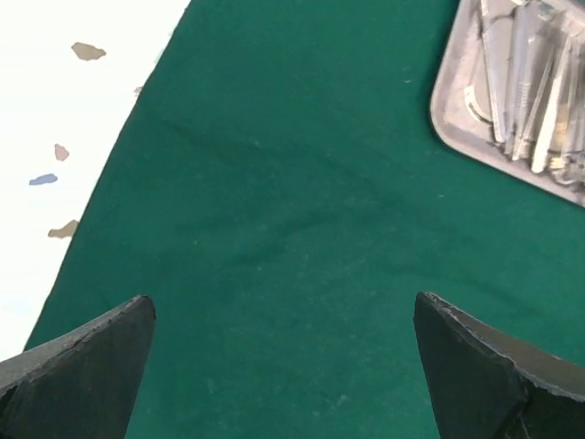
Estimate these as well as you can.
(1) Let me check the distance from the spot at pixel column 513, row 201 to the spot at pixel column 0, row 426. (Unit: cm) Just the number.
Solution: 39.6
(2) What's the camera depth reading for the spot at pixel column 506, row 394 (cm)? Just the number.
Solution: 8.1
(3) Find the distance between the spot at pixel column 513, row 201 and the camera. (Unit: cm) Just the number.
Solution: 38.3
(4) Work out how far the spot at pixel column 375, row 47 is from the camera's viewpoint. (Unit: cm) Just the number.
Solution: 33.5
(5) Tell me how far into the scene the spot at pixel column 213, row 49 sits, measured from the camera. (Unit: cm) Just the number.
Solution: 30.2
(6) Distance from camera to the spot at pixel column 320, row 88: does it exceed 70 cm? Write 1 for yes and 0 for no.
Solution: 0
